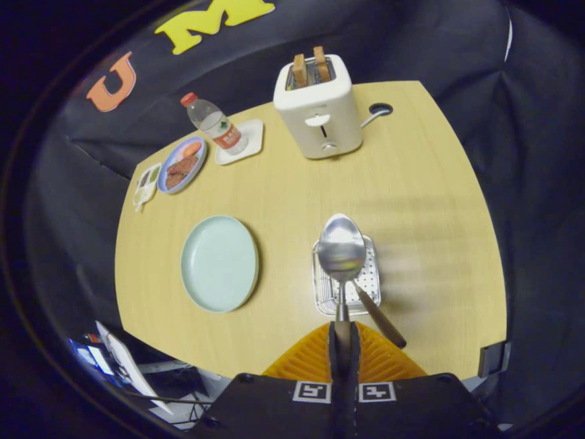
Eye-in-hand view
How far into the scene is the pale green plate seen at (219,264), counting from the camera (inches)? approx. 16.0 in
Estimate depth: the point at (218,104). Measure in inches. approx. 25.3 in
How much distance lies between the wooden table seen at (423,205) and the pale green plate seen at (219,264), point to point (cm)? approx. 39.4 cm
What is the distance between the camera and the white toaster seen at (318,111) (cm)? approx. 28.2 cm
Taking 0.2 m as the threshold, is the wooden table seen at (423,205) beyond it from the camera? yes
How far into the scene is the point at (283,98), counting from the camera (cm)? approx. 28.7 cm
